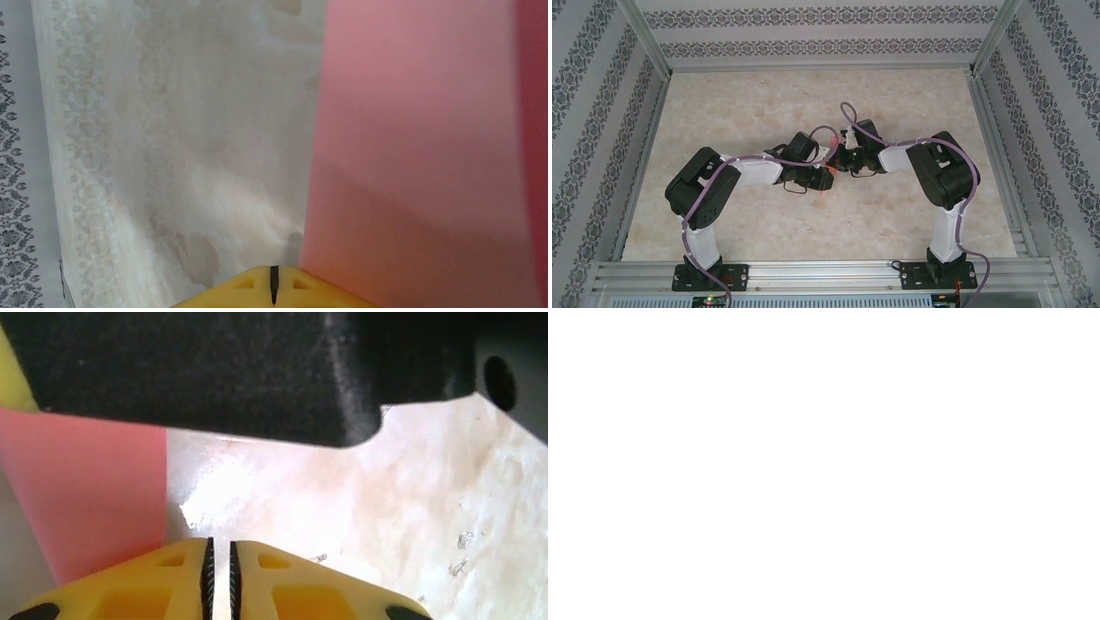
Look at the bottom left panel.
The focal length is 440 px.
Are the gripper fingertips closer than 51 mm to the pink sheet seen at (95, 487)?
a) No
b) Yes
b)
